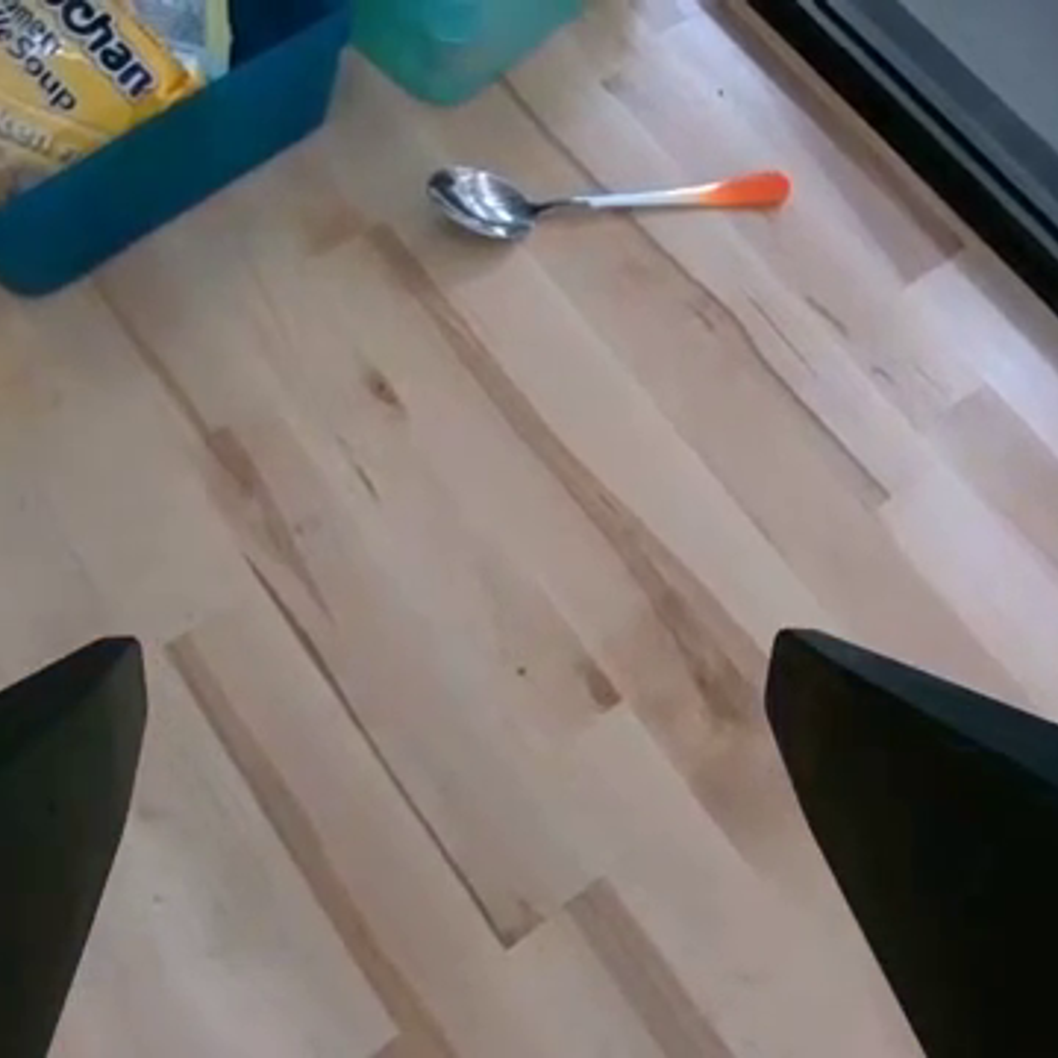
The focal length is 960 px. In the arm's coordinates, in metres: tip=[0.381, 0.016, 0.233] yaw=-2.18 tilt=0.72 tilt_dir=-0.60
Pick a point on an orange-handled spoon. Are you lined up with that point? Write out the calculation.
Orange-handled spoon: pixel (474, 195)
Going straight down, the gripper lands at: (424, 817)
Gap right in the image ≈ 0.024 m
Gap up in the image ≈ 0.254 m
Image right, in the arm's axes = (cos(yaw), sin(yaw)) = (cos(-2.18), sin(-2.18)) = (-0.572, -0.820)
Image up, in the arm's axes = (-sin(yaw), cos(yaw)) = (0.820, -0.572)
Move = gap right · image right + gap up · image up = 0.024 · (-0.572, -0.820) + 0.254 · (0.820, -0.572) = (0.195, -0.165) m
New position = tip + move = (0.381, 0.016) + (0.195, -0.165) = (0.576, -0.149) m
Length of the move = √(0.195² + (-0.165)²) = 0.255 m
Lined up (within 0.02 m)? 0.255 ≥ 0.02, so no
